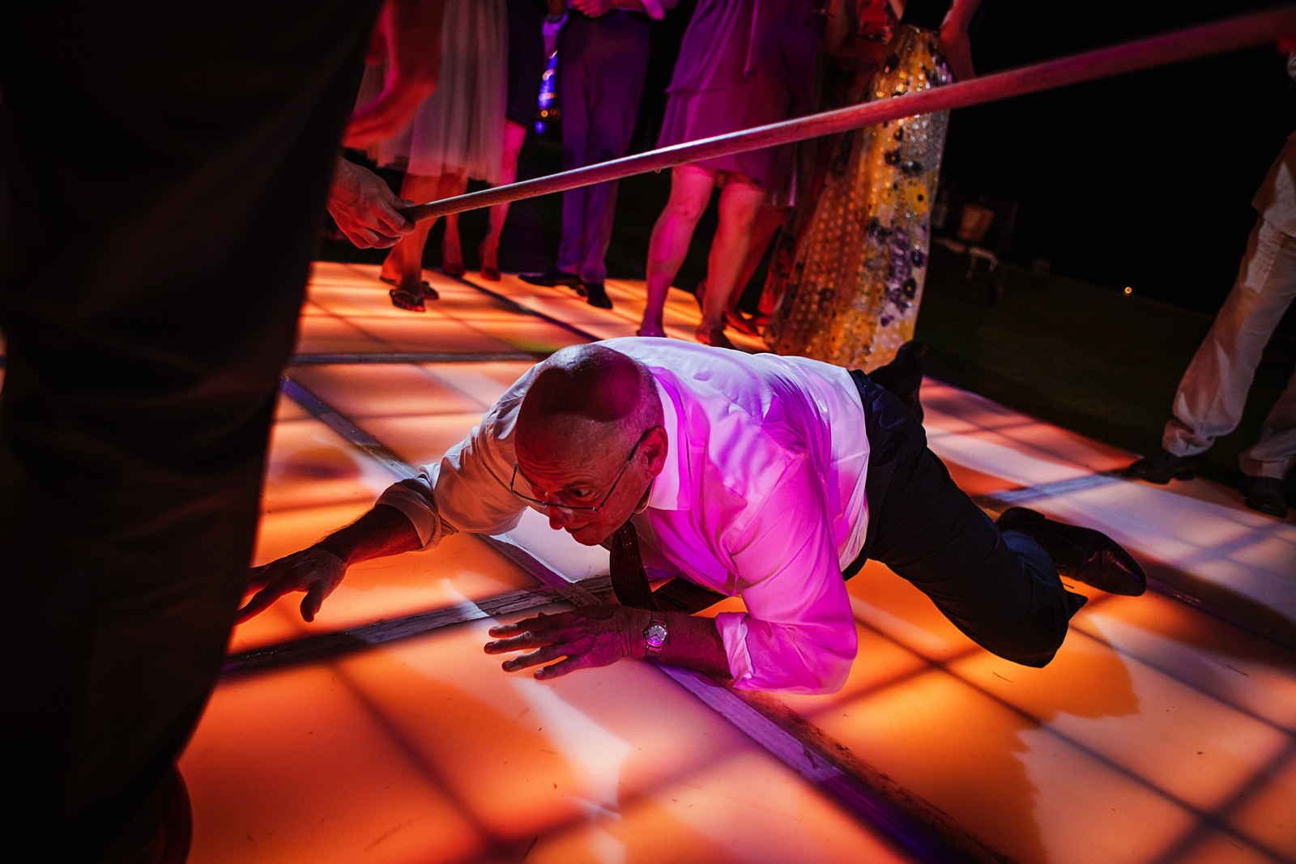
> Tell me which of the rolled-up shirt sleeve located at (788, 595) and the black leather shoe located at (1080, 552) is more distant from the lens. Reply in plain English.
Of the rolled-up shirt sleeve located at (788, 595) and the black leather shoe located at (1080, 552), the camera is farther from the black leather shoe.
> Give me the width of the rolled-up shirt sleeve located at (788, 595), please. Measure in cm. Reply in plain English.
The physical width of the rolled-up shirt sleeve located at (788, 595) comes out to 16 cm.
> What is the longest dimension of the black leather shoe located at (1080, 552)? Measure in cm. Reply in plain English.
At its longest, the black leather shoe located at (1080, 552) measures roughly 30 cm.
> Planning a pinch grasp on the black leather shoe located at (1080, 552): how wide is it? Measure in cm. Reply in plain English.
Measured across, the black leather shoe located at (1080, 552) comes to 10 cm.
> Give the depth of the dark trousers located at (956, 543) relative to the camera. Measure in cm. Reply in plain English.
In camera coordinates, the dark trousers located at (956, 543) has a depth of 155 cm.
